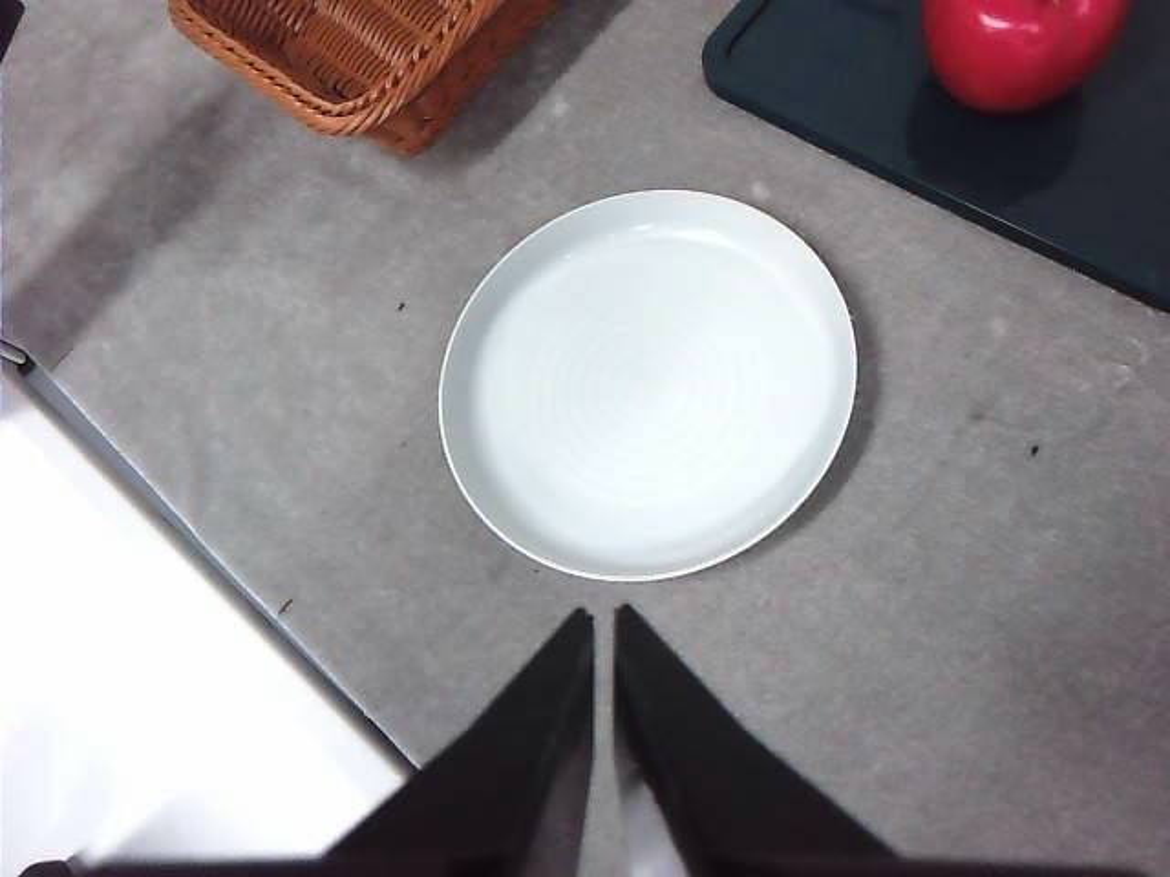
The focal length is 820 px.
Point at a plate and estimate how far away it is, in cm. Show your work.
Pixel: (648, 382)
Endpoints: (441, 385), (854, 385)
Size in the image = 854 - 441 = 413 px
Real size ~ 18.4 cm
Distance from the camera = focal length * real size / size in the image = 820 * 18.4 / 413 = 36.5 cm
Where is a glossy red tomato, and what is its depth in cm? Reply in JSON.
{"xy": [1006, 55], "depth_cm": 33.0}
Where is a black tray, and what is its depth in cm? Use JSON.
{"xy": [1066, 178], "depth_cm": 35.4}
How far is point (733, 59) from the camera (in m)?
0.421
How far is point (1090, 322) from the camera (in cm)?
33.6
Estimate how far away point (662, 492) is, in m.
0.354
